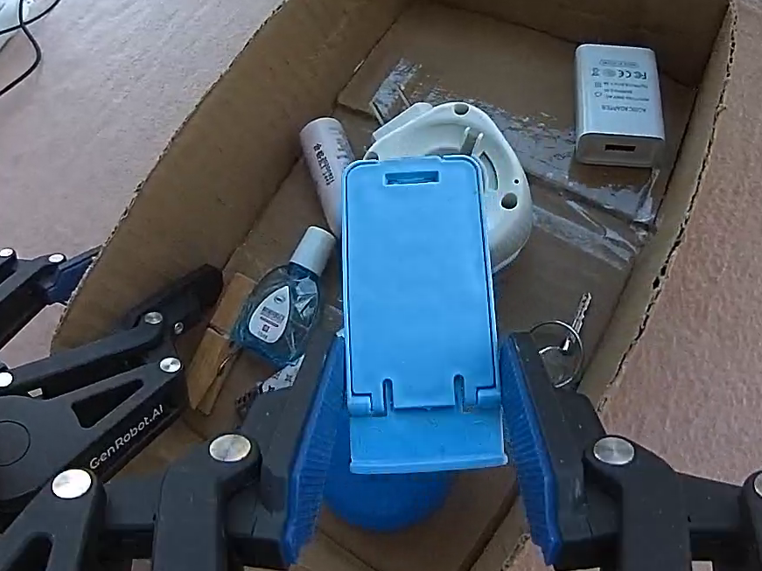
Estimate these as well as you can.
**Question:** Would light from a torch held at the blue bottle at (279, 316) have to travel right or left across the picture to reach the white adapter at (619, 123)?
**Answer:** right

**Question:** Coming at the white adapter from the side opposite the blue bottle at (279, 316): is that the left or right in the camera image?
**Answer:** right

